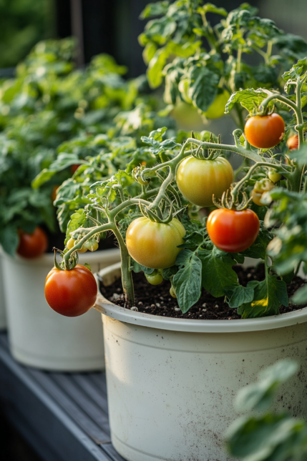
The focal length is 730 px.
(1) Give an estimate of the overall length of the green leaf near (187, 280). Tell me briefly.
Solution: My estimate is 2.9 inches.
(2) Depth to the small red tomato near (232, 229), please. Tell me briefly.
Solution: Maybe 31.9 inches.
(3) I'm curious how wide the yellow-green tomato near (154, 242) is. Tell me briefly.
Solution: Just about 2.7 inches.
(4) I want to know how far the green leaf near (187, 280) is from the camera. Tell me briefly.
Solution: Looks like 34.7 inches.
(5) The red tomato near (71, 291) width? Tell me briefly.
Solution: About 2.5 inches across.
